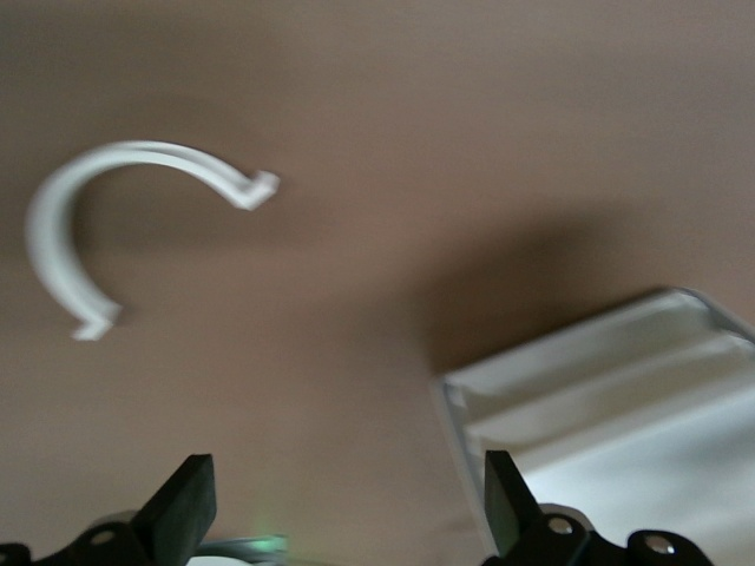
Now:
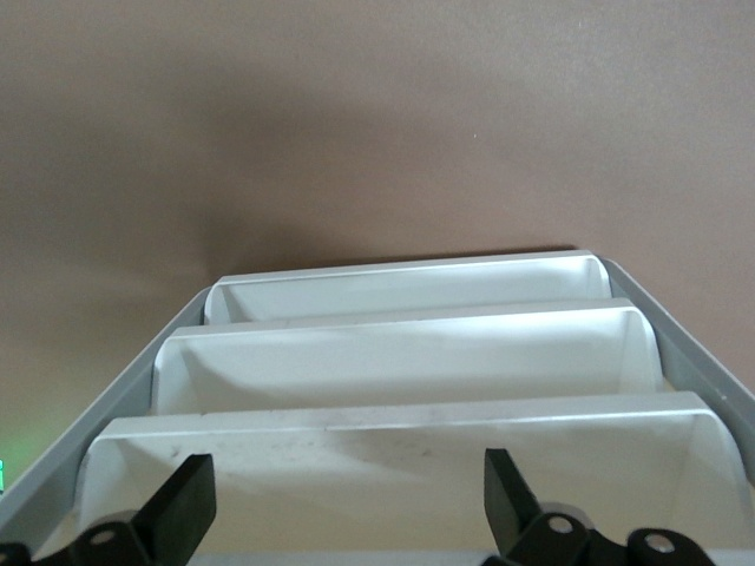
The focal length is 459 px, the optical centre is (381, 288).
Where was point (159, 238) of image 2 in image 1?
[400, 365]
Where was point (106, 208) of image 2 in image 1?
[363, 359]
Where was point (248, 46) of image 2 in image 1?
[460, 243]
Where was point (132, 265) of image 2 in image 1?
[380, 386]
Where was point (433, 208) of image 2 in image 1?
[579, 293]
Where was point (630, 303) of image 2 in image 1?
[731, 333]
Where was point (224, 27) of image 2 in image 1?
[445, 238]
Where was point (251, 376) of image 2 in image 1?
[520, 439]
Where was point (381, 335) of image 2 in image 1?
[593, 392]
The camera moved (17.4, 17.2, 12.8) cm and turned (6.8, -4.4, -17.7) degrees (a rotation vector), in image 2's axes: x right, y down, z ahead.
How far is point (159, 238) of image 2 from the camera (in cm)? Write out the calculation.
Same point in image 1: (400, 365)
Lens distortion: small
With the camera's turn undone = (400, 365) rotated by (-6.8, 4.4, 17.7) degrees = (402, 430)
Disparity in x = 402 - 159 = 243 px
Pixels from centre = 402 - 381 = 21 px
Depth = (focal length * move right - pixels from centre * move ahead) / disparity = (459 * 17.4 - 21 * 12.8) / 243 = (7986.6 - 268.8) / 243 = 7717.8 / 243 = 31.8 cm
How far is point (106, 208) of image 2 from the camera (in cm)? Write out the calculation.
Same point in image 1: (363, 359)
Lens distortion: small
With the camera's turn undone = (363, 359) rotated by (-6.8, 4.4, 17.7) degrees = (368, 411)
Disparity in x = 368 - 106 = 262 px
Pixels from centre = 368 - 381 = -13 px
Depth = (focal length * move right - pixels from centre * move ahead) / disparity = (459 * 17.4 - (-13) * 12.8) / 262 = (7986.6 - (-166.4)) / 262 = 8153 / 262 = 31.1 cm
